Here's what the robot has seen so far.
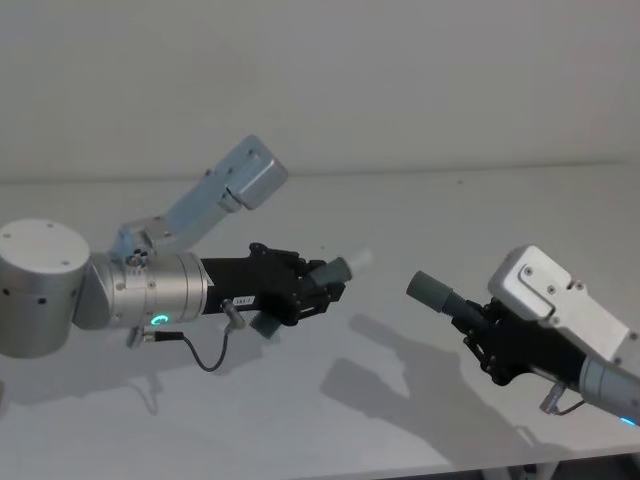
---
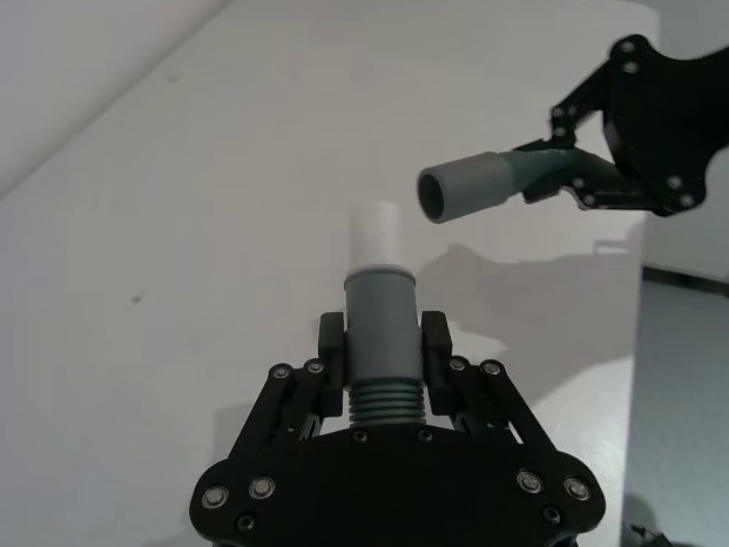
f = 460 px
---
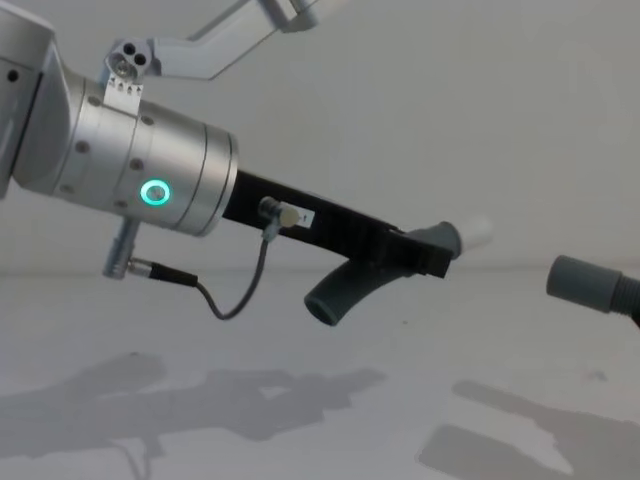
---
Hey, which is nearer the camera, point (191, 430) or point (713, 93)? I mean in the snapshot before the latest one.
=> point (713, 93)
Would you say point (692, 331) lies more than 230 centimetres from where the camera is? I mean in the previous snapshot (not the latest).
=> nope
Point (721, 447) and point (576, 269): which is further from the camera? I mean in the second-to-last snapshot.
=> point (721, 447)
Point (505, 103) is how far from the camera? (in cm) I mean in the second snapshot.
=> 57.3
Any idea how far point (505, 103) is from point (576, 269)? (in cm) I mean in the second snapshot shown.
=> 26.5
